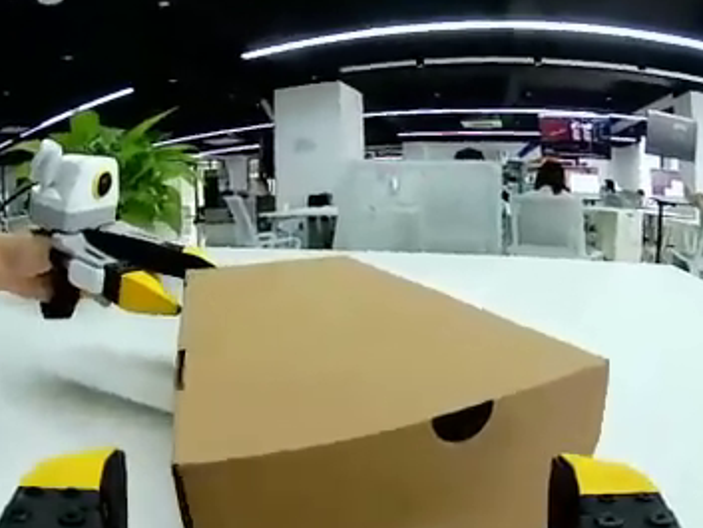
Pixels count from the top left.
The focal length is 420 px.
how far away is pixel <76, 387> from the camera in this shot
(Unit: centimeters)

30.4 cm or so.

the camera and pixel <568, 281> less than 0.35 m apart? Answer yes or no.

No.

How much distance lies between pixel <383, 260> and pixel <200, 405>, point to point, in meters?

Close to 0.836 m.

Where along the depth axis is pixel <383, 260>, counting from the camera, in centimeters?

94.1 cm from the camera.

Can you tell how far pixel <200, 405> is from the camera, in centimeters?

11.5 cm.

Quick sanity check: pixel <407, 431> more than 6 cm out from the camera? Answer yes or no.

Yes.

